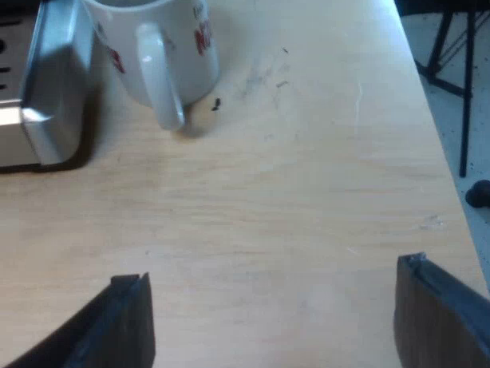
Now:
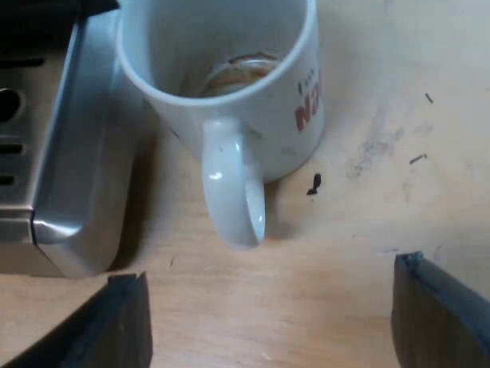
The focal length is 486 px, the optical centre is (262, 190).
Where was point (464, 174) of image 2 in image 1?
[310, 90]
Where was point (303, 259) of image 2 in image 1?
[212, 147]
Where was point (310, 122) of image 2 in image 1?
[206, 51]
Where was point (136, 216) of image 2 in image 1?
[88, 135]
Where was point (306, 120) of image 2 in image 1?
[204, 48]
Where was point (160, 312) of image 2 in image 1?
[111, 190]
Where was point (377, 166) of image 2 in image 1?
[256, 90]
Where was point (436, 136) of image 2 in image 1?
[292, 71]
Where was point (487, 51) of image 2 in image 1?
[319, 24]
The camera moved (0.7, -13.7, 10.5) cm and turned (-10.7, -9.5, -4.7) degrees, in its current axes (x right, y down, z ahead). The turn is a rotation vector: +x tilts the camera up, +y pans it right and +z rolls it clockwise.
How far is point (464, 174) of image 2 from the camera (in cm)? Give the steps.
Match in image 1: (310, 90)
Lens distortion: small
Corrected for the turn = (310, 90) rotated by (10.7, 9.5, 4.7) degrees = (412, -7)
Shift in y = -7 - 174 = -181 px
Pixels from centre = -7 - 190 = -197 px
Depth = (focal length * move down - pixels from centre * move ahead) / shift = (486 * (-13.7) - (-197) * 10.5) / (-181) = (-6658.2 - (-2068.5)) / (-181) = -4589.7 / (-181) = 25.4 cm
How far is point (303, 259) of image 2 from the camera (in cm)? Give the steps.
Match in image 1: (212, 147)
Lens distortion: small
Corrected for the turn = (212, 147) rotated by (10.7, 9.5, 4.7) degrees = (300, 52)
Shift in y = 52 - 259 = -207 px
Pixels from centre = 52 - 190 = -138 px
Depth = (focal length * move down - pixels from centre * move ahead) / shift = (486 * (-13.7) - (-138) * 10.5) / (-207) = (-6658.2 - (-1449)) / (-207) = -5209.2 / (-207) = 25.2 cm
